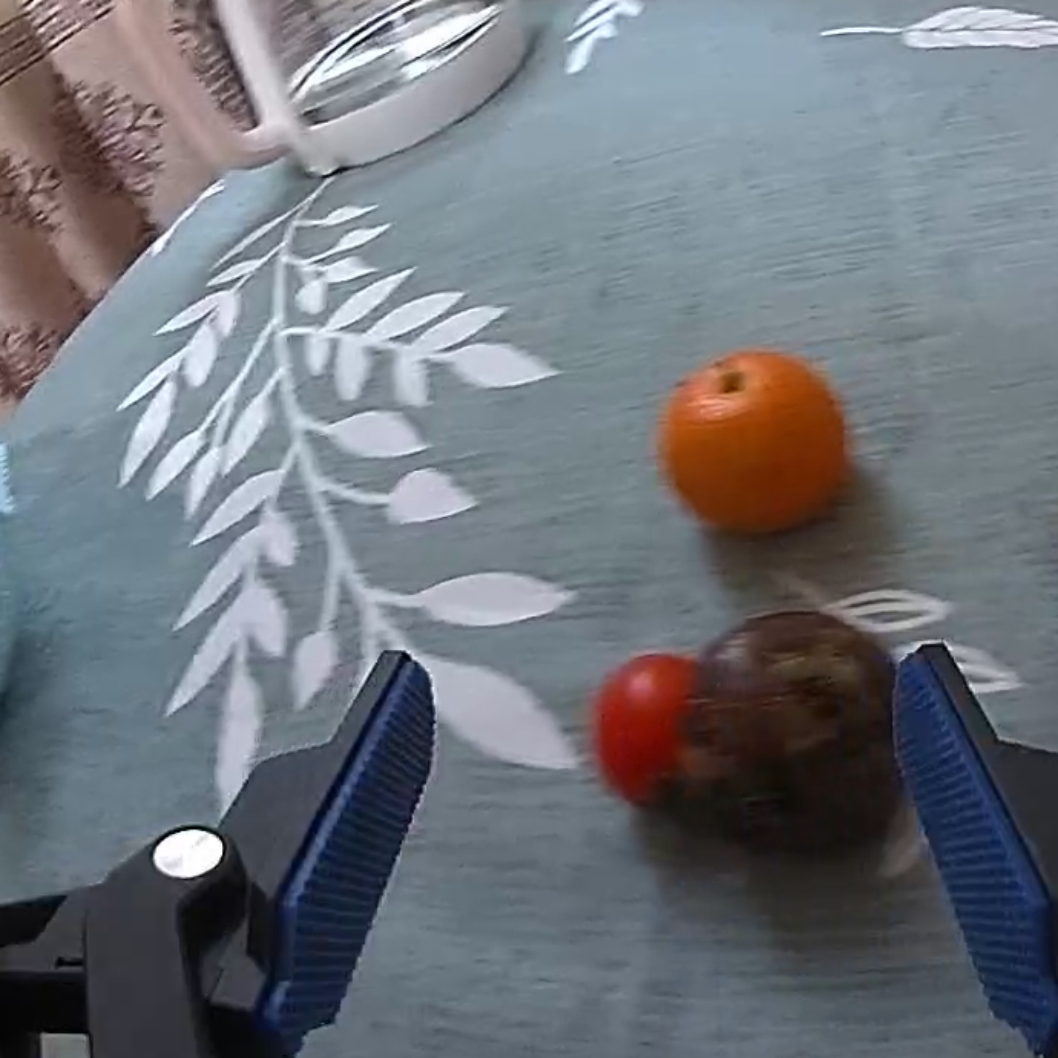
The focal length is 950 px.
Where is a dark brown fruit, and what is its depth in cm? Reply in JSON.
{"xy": [796, 747], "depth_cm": 13.6}
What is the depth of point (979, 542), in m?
0.184
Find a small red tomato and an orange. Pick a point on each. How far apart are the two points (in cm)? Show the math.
Small red tomato: pixel (646, 716), depth ≈ 15.5 cm
Orange: pixel (753, 436), depth ≈ 19.0 cm
Gap in the image plane ≈ 5.2 cm
Depth gap = 19.0 - 15.5 = 3.5 cm
Straight-line distance = sqrt(gap in the image plane^2 + depth gap^2) = sqrt(5.2^2 + 3.5^2) = 6.3 cm
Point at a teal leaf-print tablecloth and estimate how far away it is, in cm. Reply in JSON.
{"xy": [980, 210], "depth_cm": 25.5}
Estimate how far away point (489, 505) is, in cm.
24.1
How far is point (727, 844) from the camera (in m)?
0.157
